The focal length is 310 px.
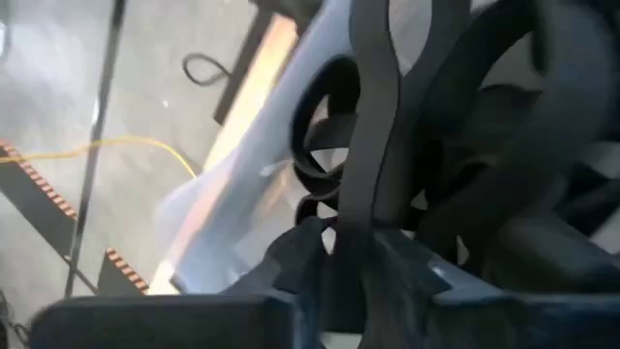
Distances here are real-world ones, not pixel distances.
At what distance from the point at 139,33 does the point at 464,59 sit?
163.7 centimetres

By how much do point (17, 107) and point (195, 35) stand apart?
1690 millimetres

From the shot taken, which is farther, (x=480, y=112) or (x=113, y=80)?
(x=113, y=80)

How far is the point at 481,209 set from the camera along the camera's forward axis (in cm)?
9.9

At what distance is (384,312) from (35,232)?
9.926 feet

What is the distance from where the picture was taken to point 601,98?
0.09 meters

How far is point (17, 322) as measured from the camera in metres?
2.77

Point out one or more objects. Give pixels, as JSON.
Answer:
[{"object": "black rubber band", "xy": [373, 145]}]

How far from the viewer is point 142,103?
1493 millimetres

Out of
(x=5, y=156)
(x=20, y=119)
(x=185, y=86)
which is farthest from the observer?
(x=5, y=156)

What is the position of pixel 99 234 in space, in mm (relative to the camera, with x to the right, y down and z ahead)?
(-1336, 350, 1941)

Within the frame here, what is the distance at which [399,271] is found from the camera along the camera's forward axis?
68 millimetres

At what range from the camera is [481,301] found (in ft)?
0.13

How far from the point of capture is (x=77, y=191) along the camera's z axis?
6.430 feet

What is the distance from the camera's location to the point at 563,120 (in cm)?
8.9

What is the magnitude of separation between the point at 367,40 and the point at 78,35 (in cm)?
204.3

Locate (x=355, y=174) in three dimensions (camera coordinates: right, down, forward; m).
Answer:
(0.013, -0.001, 0.099)

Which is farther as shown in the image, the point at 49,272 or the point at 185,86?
the point at 49,272
